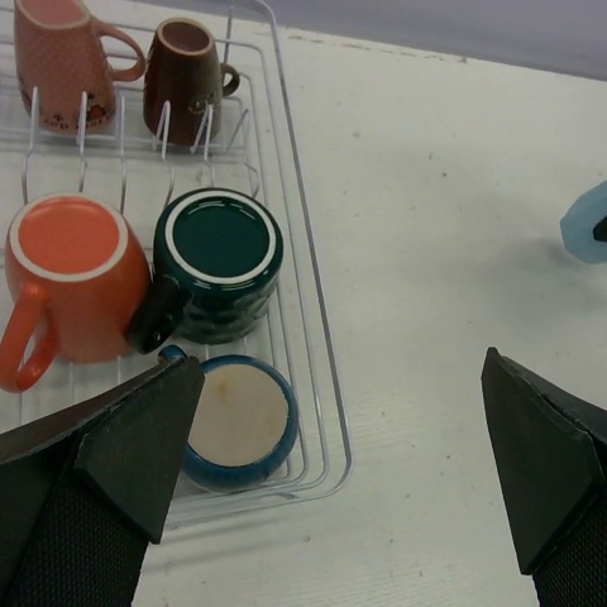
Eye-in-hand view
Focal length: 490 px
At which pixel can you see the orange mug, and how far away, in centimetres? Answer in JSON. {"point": [66, 272], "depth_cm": 25.3}
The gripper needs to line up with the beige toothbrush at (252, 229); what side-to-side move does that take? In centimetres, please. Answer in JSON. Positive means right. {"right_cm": null}
